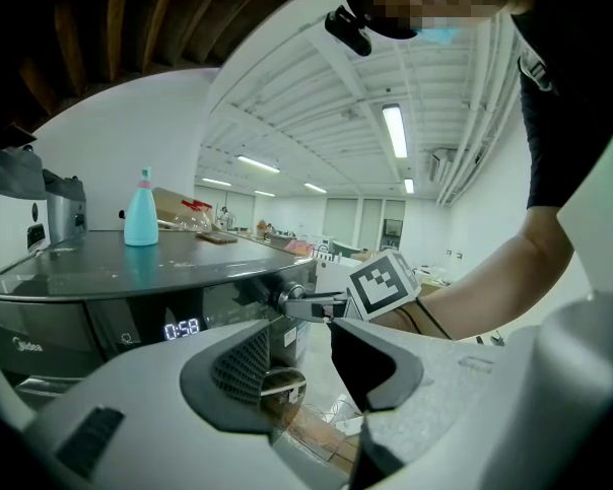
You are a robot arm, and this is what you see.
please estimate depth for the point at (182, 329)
0.13m
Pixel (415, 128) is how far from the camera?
1.54m
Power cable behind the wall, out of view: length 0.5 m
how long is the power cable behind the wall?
0.5 m
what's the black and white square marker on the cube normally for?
It's normally used so a camera can track position and orientation.
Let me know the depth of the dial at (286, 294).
0.26m
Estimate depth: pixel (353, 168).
3.89m
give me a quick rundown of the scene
A dark Midea appliance with a lit digital readout sits on the left, with a teal bottle on top of it. Gripper jaws are in the foreground, and a person's arm reaches in from the right near a cube with a black and white marker. Behind is a bright white room with ceiling strip lights and cluttered tables.
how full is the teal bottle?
Can't tell, it's opaque.
